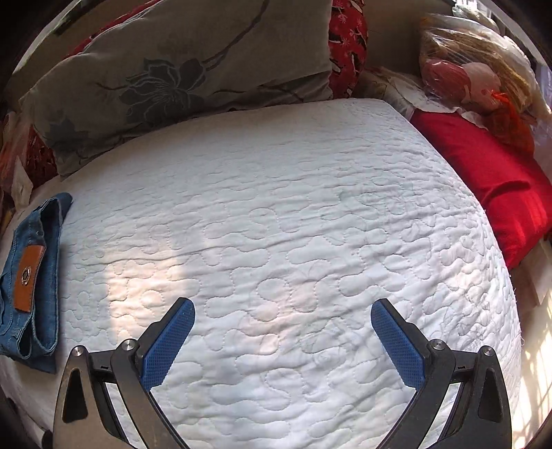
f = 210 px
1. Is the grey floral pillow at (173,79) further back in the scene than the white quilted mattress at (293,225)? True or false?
True
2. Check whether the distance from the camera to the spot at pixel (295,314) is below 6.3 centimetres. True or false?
False
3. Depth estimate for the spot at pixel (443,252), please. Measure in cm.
Roughly 14.6 centimetres from the viewpoint.
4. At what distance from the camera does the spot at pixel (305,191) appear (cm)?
I'd estimate 18.5 centimetres.
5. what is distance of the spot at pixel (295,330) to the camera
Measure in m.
0.127 metres or so.
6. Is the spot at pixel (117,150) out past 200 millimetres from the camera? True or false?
True
